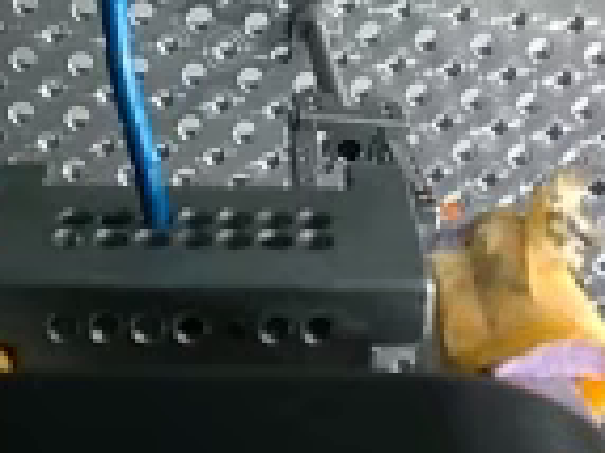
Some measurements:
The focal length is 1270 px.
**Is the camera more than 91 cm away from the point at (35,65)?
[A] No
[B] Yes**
A

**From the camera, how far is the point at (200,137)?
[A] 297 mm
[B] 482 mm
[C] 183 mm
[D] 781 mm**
B

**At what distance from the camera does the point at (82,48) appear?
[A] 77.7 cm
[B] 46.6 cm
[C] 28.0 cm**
B

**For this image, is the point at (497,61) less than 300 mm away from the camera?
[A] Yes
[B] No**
B

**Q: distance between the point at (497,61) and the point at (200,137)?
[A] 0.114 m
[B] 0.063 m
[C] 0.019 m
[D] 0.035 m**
A

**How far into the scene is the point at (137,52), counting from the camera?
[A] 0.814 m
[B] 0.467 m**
B

